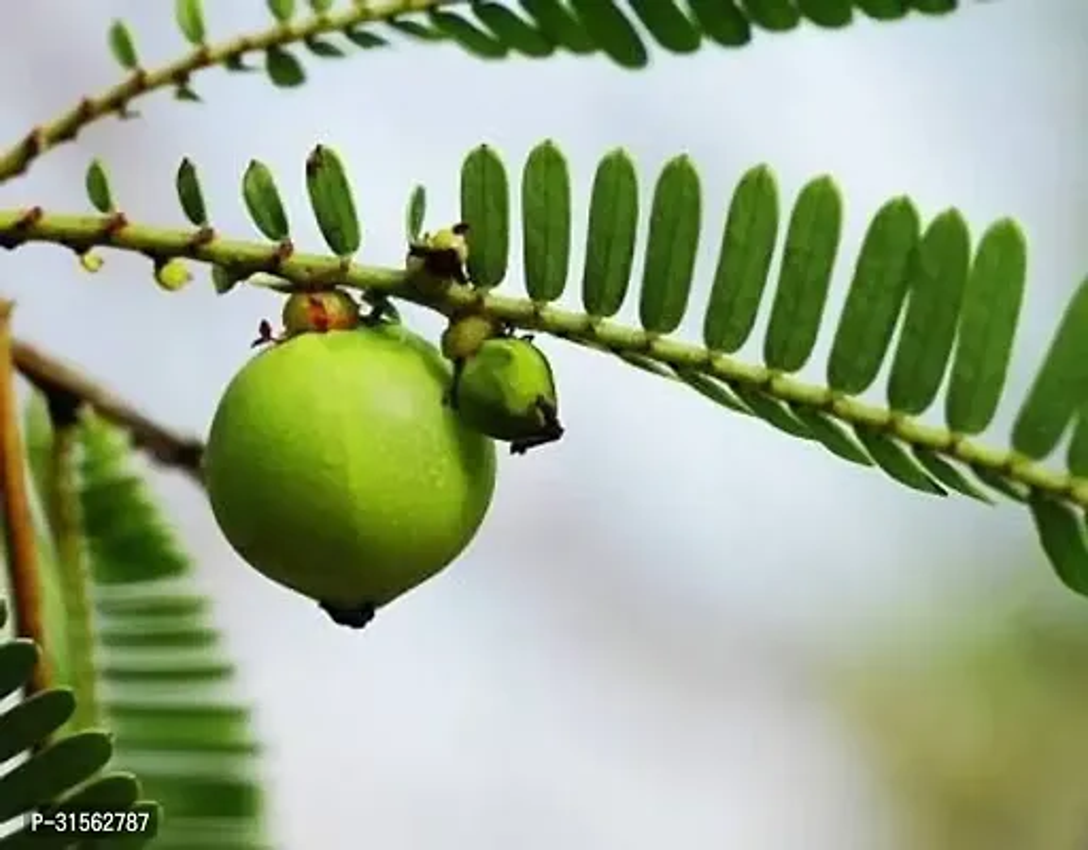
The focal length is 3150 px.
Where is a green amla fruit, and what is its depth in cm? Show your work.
Pixel: (347, 468)
Edges: (270, 347), (419, 583)
Apparent span = √((419 - 270)² + (583 - 347)²) = 279 px
Real span ≈ 2.0 cm
Depth = focal length · real span / apparent span = 3150 · 2.0 / 279 = 22.6 cm
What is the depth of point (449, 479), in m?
0.227
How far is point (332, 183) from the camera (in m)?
0.229
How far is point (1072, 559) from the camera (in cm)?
21.7
